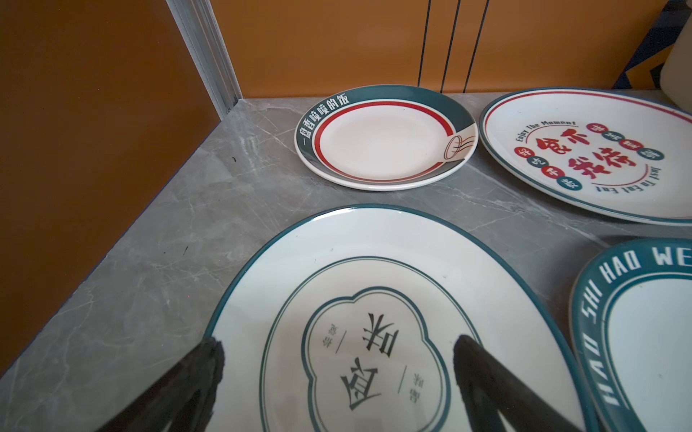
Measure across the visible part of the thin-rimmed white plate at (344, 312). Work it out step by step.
True span ≈ 20.3 cm
Edges: (211, 319), (550, 317)
Apparent span = √((550 − 211)² + (319 − 317)²) = 339 px
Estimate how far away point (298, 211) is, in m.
0.240
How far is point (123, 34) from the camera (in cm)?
26.9
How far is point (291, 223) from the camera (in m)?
0.231
